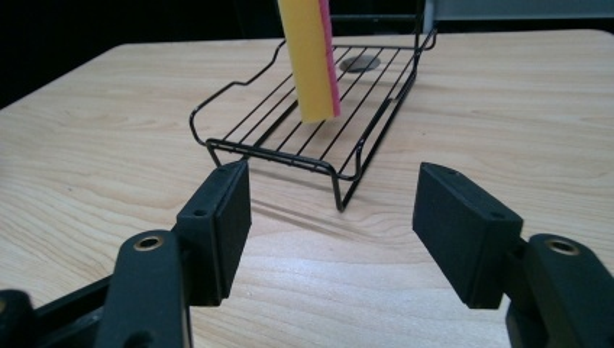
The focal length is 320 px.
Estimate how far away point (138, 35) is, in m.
1.329
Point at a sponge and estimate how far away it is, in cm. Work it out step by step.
Location: (310, 73)
Opposite edges: (291, 62), (332, 55)
Apparent size = √((332 - 291)² + (62 - 55)²) = 42 px
Actual size ≈ 2.8 cm
Depth = focal length · actual size / apparent size = 320 · 2.8 / 42 = 21.3 cm
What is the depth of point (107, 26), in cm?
120.0
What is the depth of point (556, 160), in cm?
21.7
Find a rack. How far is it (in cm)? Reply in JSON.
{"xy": [270, 137], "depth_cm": 30.6}
